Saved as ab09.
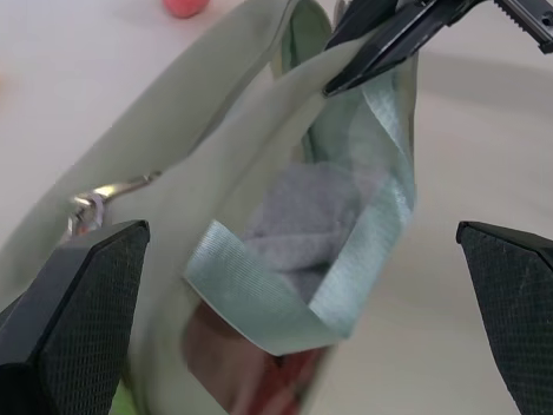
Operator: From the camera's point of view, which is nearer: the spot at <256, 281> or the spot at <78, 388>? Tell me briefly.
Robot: The spot at <78, 388>, it seems.
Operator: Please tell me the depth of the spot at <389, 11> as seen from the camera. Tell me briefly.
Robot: About 21.1 cm from the camera.
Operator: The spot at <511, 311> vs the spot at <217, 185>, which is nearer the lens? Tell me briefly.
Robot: The spot at <511, 311> is in front.
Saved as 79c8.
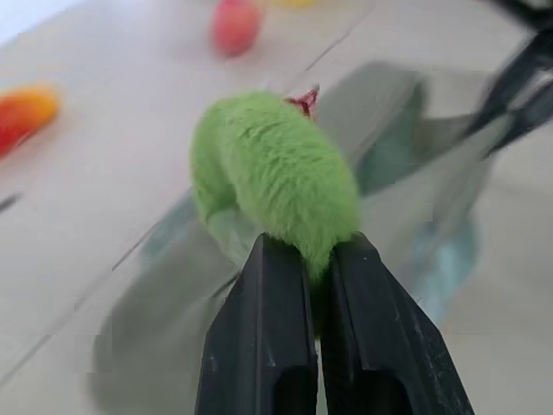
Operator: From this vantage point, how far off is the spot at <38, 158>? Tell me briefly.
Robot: 44.1 cm from the camera.
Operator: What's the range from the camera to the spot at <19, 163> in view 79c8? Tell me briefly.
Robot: It's about 43.8 cm away.
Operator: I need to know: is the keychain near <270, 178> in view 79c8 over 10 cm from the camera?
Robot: No.
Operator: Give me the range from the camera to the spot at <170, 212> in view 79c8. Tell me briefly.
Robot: 38.8 cm from the camera.
